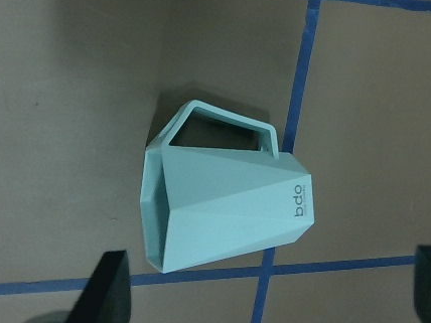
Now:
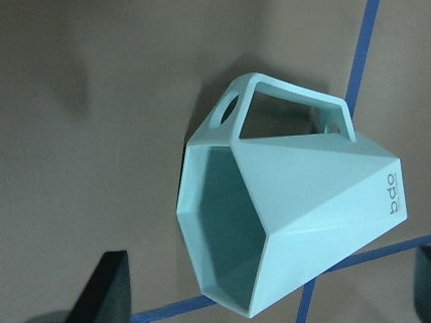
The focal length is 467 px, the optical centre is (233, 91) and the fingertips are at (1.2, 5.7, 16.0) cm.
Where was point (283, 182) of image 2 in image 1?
[197, 178]
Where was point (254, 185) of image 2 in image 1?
[169, 177]
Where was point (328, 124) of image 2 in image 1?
[263, 144]
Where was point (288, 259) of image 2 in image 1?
[192, 233]
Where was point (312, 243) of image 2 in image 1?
[216, 225]
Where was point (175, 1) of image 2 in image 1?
[136, 46]
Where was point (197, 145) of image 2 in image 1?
[151, 149]
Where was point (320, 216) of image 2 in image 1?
[221, 205]
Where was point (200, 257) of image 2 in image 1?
[151, 235]
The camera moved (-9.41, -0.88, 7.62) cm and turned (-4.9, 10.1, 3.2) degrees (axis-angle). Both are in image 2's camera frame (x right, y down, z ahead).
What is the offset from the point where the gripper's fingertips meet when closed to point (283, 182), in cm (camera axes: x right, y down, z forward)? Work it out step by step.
In image 1: (197, 178)
Lens distortion: small
Corrected for the turn = (197, 178) rotated by (4.9, -10.1, -3.2) degrees = (117, 143)
Parallax in x = 117 - 283 = -166 px
Pixels from centre = 117 - 233 = -116 px
Depth = (focal length · move right - pixels from centre · move ahead) / parallax = (467 · (-9.41) - (-116) · 7.62) / (-166) = (-4394.47 - (-883.92)) / (-166) = -3510.55 / (-166) = 21.1 cm
Right of the camera = (x - centre x) · depth / focal length = (283 - 233) · 21.1 / 467 = 2.3 cm
Down from the camera = (y - centre y) · depth / focal length = (182 - 91) · 21.1 / 467 = 4.1 cm
Offset = (right, down, depth) - fingertips = (2.3, 4.1, 21.1) - (1.2, 5.7, 16.0) = (1.1, -1.6, 5.1) cm
Between the fingers? no
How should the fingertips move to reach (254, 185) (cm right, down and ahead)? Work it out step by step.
In image 1: (169, 177)
Lens distortion: small
Corrected for the turn = (169, 177) rotated by (4.9, -10.1, -3.2) degrees = (88, 145)
Parallax in x = 88 - 254 = -166 px
Pixels from centre = 88 - 233 = -145 px
Depth = (focal length · move right - pixels from centre · move ahead) / parallax = (467 · (-9.41) - (-145) · 7.62) / (-166) = (-4394.47 - (-1104.9)) / (-166) = -3289.57 / (-166) = 19.8 cm
Right of the camera = (x - centre x) · depth / focal length = (254 - 233) · 19.8 / 467 = 0.9 cm
Down from the camera = (y - centre y) · depth / focal length = (185 - 91) · 19.8 / 467 = 4.0 cm
Offset = (right, down, depth) - fingertips = (0.9, 4.0, 19.8) - (1.2, 5.7, 16.0) = (-0.3, -1.7, 3.8) cm
Between the fingers? no
